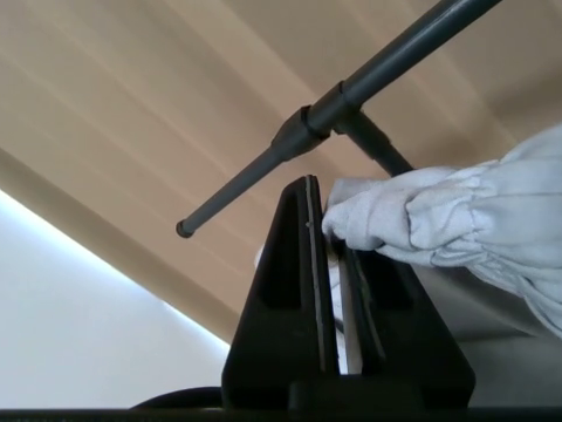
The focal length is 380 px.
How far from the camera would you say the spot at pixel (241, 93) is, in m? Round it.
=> Roughly 0.54 m
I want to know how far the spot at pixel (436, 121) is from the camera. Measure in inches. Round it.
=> Roughly 18 in
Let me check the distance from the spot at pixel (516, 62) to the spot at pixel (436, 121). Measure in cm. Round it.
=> Roughly 11 cm
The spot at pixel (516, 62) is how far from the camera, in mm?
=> Roughly 390 mm
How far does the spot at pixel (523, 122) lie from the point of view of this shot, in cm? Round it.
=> Roughly 43 cm
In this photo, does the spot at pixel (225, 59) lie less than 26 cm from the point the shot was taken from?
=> No
